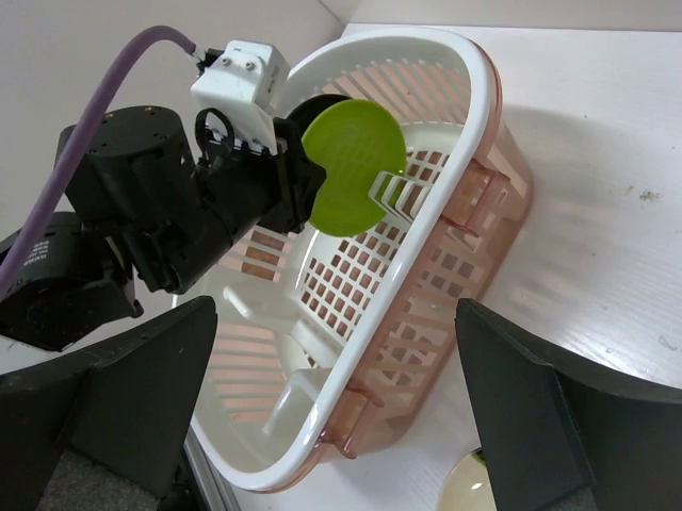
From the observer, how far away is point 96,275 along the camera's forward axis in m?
0.254

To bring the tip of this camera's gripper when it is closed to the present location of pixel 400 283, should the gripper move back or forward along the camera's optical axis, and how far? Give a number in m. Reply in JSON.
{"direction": "forward", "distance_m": 0.131}

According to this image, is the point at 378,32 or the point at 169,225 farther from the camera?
the point at 378,32

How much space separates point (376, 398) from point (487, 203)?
0.512 feet

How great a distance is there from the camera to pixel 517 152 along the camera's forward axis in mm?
355

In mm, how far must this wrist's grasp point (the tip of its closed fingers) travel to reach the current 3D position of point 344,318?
364

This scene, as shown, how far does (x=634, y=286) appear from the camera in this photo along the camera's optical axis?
32.5 centimetres

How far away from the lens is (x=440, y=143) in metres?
0.489

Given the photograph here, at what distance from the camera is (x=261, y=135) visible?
0.289 m

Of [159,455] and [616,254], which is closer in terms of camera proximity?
[159,455]

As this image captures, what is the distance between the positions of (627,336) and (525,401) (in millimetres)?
291

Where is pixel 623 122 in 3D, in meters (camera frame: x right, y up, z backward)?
(0.244, 0.116, -0.368)

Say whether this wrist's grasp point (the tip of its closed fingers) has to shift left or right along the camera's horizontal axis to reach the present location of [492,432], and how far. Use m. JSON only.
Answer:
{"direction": "right", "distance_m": 0.043}

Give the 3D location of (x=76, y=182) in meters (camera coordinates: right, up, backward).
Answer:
(-0.149, 0.038, -0.225)

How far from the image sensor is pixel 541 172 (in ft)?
1.331

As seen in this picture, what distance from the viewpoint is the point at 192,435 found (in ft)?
2.139

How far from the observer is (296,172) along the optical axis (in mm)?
332

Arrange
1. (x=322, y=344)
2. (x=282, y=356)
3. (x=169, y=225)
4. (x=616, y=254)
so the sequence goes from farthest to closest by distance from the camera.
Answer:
(x=282, y=356)
(x=322, y=344)
(x=616, y=254)
(x=169, y=225)

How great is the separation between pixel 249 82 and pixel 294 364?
0.369m

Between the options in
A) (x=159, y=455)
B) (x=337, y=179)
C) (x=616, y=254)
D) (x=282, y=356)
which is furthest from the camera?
(x=282, y=356)

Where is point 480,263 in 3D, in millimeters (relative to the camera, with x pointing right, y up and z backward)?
(113, -10, -365)

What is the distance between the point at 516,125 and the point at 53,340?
1.479 ft

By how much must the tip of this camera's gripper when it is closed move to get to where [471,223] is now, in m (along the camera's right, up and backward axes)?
(0.086, 0.039, -0.128)

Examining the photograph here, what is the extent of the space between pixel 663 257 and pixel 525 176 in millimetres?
124

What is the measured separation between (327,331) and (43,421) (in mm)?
459

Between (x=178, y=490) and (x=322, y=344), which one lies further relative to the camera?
(x=178, y=490)

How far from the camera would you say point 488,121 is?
273 millimetres
